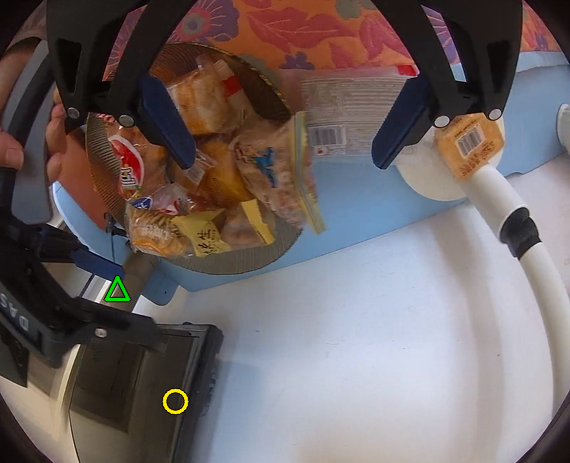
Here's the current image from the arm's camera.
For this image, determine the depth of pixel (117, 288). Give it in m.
0.346
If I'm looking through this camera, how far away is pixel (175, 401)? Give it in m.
0.174
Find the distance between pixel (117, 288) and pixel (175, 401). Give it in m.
0.288
